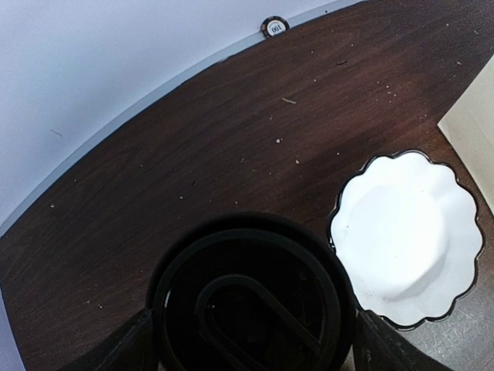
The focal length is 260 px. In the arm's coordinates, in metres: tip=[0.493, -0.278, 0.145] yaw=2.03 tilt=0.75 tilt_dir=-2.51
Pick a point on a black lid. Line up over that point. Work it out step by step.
Black lid: at (249, 294)
Where the gripper would land: (256, 328)
Gap right in the image ≈ -0.002 m
Gap up in the image ≈ 0.014 m
Image right, in the arm's axes = (cos(yaw), sin(yaw)) = (cos(2.03), sin(2.03)) = (-0.443, 0.896)
Image up, in the arm's axes = (-sin(yaw), cos(yaw)) = (-0.896, -0.443)
Move = gap right × image right + gap up × image up = -0.002 × (-0.443, 0.896) + 0.014 × (-0.896, -0.443) = (-0.012, -0.008) m
Target = tip + move = (0.493, -0.278) + (-0.012, -0.008) = (0.481, -0.286) m
Distance to move = √((-0.012)² + (-0.008)²) = 0.014 m
Already lined up (within 0.02 m)? 0.014 < 0.02, so yes
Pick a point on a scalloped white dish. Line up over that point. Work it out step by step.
Scalloped white dish: at (405, 237)
Where the gripper would land: (256, 328)
Gap right in the image ≈ 0.114 m
Gap up in the image ≈ 0.047 m
Image right, in the arm's axes = (cos(yaw), sin(yaw)) = (cos(2.03), sin(2.03)) = (-0.443, 0.896)
Image up, in the arm's axes = (-sin(yaw), cos(yaw)) = (-0.896, -0.443)
Move = gap right × image right + gap up × image up = 0.114 × (-0.443, 0.896) + 0.047 × (-0.896, -0.443) = (-0.093, 0.081) m
Target = tip + move = (0.493, -0.278) + (-0.093, 0.081) = (0.400, -0.197) m
Distance to move = √((-0.093)² + 0.081²) = 0.123 m
Already lined up (within 0.02 m)? 0.123 ≥ 0.02, so no
